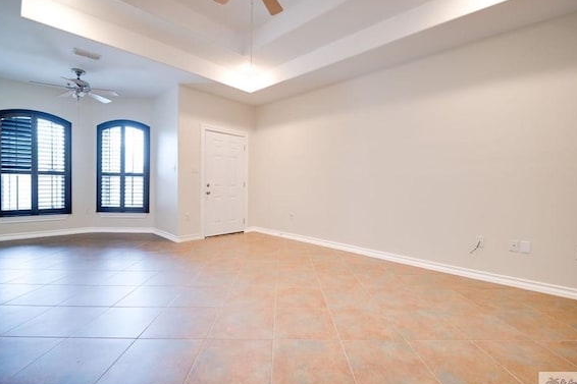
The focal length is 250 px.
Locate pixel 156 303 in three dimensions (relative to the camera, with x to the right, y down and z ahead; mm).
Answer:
(-1233, 1036, 2318)

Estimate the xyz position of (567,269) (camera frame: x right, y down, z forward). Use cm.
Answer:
(282, 78, 252)

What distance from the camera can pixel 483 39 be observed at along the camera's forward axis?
9.51ft

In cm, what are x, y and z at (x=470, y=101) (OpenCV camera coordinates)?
(221, -110, 300)

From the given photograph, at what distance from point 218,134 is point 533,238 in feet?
16.3

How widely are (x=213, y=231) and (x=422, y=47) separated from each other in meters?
4.53

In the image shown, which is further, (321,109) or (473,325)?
(321,109)

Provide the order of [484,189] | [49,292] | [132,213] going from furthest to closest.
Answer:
[132,213] > [484,189] > [49,292]

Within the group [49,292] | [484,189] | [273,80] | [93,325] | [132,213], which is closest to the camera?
[93,325]

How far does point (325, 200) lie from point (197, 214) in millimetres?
2440

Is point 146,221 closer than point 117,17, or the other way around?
point 117,17

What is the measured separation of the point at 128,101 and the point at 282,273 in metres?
5.03

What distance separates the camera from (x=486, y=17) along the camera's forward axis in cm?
254

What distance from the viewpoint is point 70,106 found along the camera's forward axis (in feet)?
16.4

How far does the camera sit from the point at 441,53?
10.5 feet

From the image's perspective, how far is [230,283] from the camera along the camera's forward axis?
9.06 feet

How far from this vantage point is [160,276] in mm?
2944

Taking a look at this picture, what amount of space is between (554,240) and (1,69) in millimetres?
7930

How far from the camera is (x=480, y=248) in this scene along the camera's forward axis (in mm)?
2969

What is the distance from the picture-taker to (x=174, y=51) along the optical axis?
12.2 ft

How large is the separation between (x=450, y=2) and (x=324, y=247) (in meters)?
3.63

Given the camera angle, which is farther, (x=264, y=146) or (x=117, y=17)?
(x=264, y=146)

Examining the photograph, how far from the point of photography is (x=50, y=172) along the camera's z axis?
487 cm
